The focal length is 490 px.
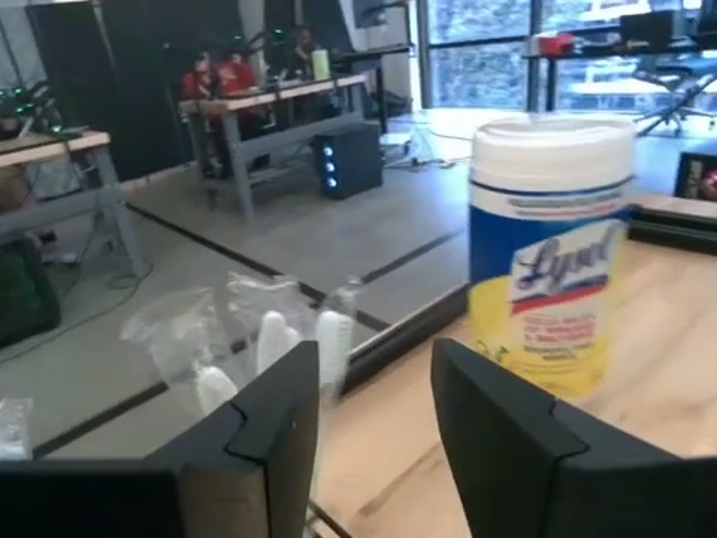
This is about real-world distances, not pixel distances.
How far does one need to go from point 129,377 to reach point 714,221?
202.7 centimetres

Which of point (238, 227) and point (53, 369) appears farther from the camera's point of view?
point (238, 227)

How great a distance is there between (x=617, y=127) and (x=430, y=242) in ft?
8.737

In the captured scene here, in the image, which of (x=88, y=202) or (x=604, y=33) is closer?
(x=88, y=202)

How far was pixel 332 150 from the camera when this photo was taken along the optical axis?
12.274 ft

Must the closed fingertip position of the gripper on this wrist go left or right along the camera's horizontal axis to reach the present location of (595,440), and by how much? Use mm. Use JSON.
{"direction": "right", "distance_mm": 26}

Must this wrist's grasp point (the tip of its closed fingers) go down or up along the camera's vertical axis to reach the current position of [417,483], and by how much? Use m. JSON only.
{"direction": "down", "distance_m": 0.128}

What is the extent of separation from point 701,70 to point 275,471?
4496 mm

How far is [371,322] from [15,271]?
1791 mm

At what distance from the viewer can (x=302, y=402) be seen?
0.077 m

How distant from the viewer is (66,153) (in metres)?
2.477

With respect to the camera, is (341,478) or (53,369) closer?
(341,478)

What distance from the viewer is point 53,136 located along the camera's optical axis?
2.601 metres

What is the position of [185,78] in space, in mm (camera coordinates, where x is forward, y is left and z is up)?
(3620, 1315, 1451)

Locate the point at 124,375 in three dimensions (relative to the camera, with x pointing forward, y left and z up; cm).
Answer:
(199.8, 99.4, -45.4)

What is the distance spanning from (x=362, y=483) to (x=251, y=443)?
0.307m

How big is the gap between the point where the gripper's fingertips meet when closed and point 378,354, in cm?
34.7

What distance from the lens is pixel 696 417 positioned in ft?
1.187

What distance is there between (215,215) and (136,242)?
3.415ft

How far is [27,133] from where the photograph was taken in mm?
2794

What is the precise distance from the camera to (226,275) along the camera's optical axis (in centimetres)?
282.7

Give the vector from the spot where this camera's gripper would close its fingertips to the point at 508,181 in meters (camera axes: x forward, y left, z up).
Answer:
(0.209, -0.092, 0.077)

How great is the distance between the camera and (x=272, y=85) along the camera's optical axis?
3.556 meters

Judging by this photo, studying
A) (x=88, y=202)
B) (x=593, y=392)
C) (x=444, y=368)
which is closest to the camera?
(x=444, y=368)

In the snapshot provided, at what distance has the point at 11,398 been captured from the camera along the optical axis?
193.2 cm

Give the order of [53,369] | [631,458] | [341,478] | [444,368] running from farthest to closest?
[53,369] → [341,478] → [444,368] → [631,458]

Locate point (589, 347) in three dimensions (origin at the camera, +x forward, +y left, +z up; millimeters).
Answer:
(355, -166, -57)
